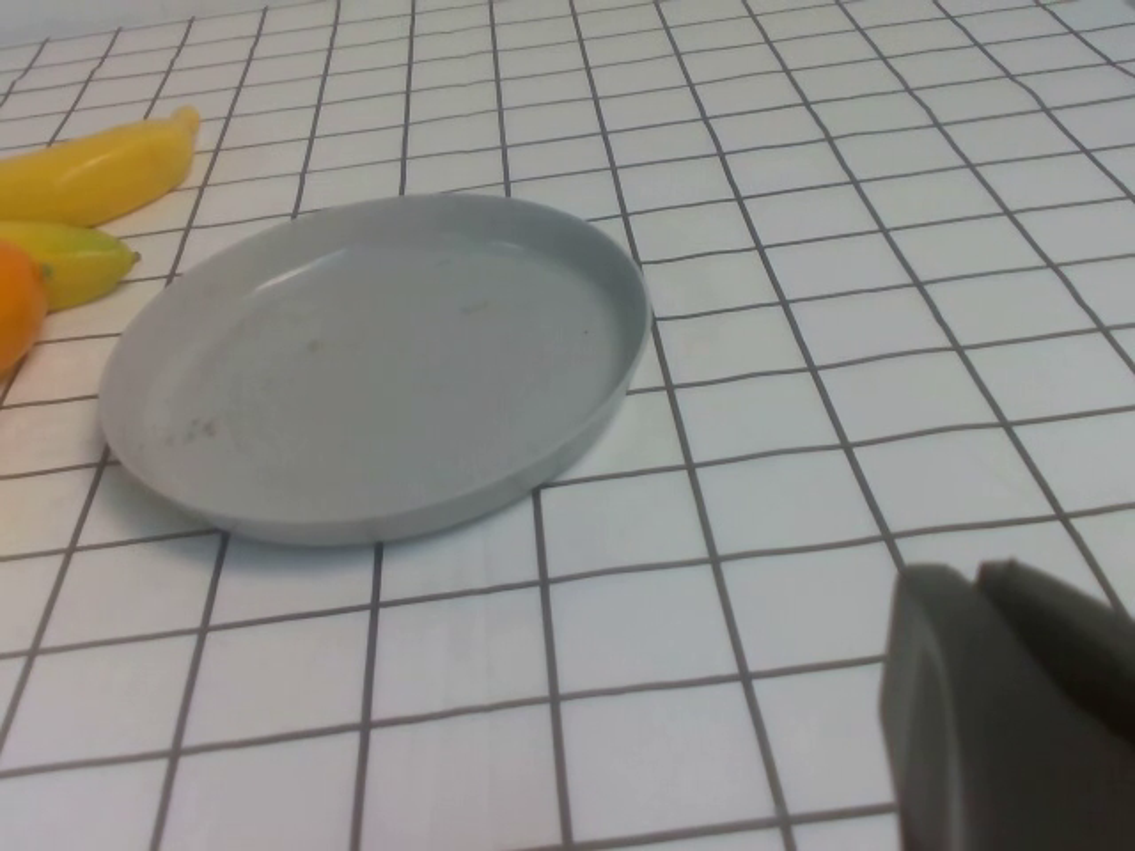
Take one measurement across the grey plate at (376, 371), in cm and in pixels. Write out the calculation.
Real size ~ 18.7 cm
Edge pixels: (104, 426), (648, 317)
Size in the image = sqrt((648 - 104)**2 + (426 - 317)**2) = 555 px
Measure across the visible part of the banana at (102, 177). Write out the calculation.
Real size ~ 3.7 cm
Edge pixels: (90, 136), (114, 217)
Size in the image = sqrt((114 - 90)**2 + (217 - 136)**2) = 84 px
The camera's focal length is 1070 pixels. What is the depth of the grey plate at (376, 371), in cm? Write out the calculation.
Distance from the camera = focal length * real size / size in the image = 1070 * 18.7 / 555 = 36.1 cm
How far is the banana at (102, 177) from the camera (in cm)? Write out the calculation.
Distance from the camera = focal length * real size / size in the image = 1070 * 3.7 / 84 = 47.1 cm
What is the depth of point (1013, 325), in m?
0.373
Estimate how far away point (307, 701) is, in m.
0.284
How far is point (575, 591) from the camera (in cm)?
30.2
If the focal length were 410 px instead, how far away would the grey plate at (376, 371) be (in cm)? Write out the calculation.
Distance from the camera = focal length * real size / size in the image = 410 * 18.7 / 555 = 13.8 cm
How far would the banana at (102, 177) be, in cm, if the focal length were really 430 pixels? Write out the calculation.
Distance from the camera = focal length * real size / size in the image = 430 * 3.7 / 84 = 18.9 cm
